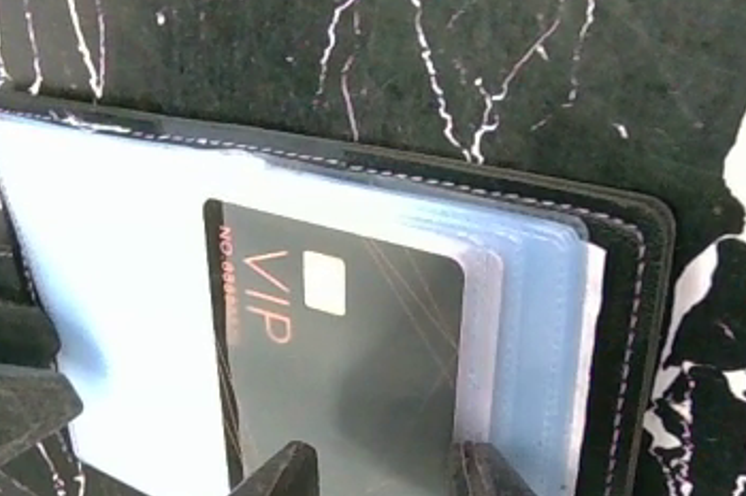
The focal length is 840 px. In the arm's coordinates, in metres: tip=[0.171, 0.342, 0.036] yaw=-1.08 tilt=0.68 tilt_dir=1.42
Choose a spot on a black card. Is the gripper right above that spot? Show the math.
Black card: pixel (335, 322)
Where the gripper would land: (413, 429)
Error right in the picture ~ -0.018 m
Error up in the picture ~ 0.017 m
Picture right, in the arm's axes = (cos(yaw), sin(yaw)) = (cos(-1.08), sin(-1.08)) = (0.471, -0.882)
Picture up, in the arm's axes = (-sin(yaw), cos(yaw)) = (0.882, 0.471)
Move = error right * picture right + error up * picture up = -0.018 * (0.471, -0.882) + 0.017 * (0.882, 0.471) = (0.007, 0.024) m
Target = tip + move = (0.171, 0.342) + (0.007, 0.024) = (0.178, 0.366) m
Length of the move = sqrt(0.007**2 + 0.024**2) = 0.025 m
Lined up (within 0.02 m)? 0.025 >= 0.02, so no
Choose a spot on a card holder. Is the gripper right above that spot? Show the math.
Card holder: pixel (629, 226)
Where the gripper would land: (413, 429)
Error right in the picture ~ 0.033 m
Error up in the picture ~ 0.045 m
Picture right, in the arm's axes = (cos(yaw), sin(yaw)) = (cos(-1.08), sin(-1.08)) = (0.471, -0.882)
Picture up, in the arm's axes = (-sin(yaw), cos(yaw)) = (0.882, 0.471)
Move = error right * picture right + error up * picture up = 0.033 * (0.471, -0.882) + 0.045 * (0.882, 0.471) = (0.055, -0.008) m
Target = tip + move = (0.171, 0.342) + (0.055, -0.008) = (0.226, 0.334) m
Length of the move = sqrt(0.055**2 + (-0.008)**2) = 0.056 m
Lined up (within 0.02 m)? 0.056 >= 0.02, so no
